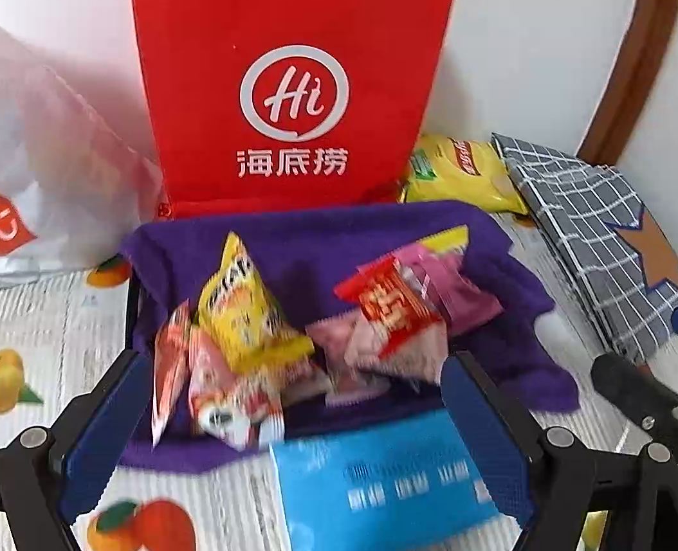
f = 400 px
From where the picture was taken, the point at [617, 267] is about 0.414m away.
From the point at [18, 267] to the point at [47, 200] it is 0.101m.
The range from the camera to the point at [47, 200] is 0.235m.
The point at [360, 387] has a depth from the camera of 0.290m.
